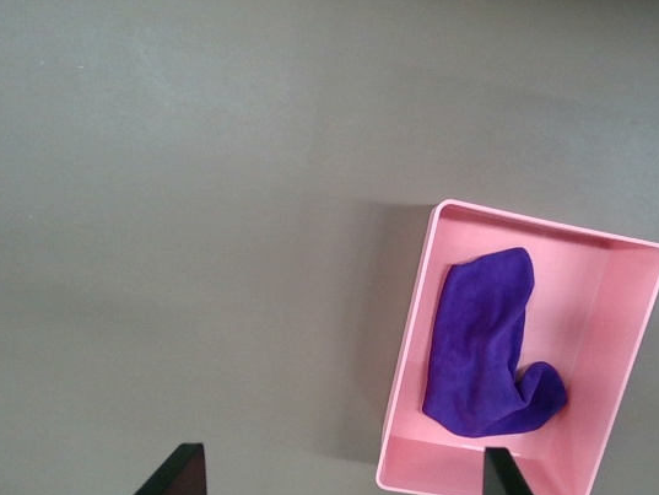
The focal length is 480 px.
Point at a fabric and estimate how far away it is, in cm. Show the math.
Location: (477, 398)
Edge pixels: (458, 266), (502, 433)
Size in pixels = √((502 - 458)² + (433 - 266)²) = 173 px
Actual size ≈ 22.2 cm
Distance from the camera = focal length · actual size / size in pixels = 480 · 22.2 / 173 = 61.6 cm
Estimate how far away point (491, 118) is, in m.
0.54
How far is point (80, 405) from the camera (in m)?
0.60
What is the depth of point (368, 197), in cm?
55.2
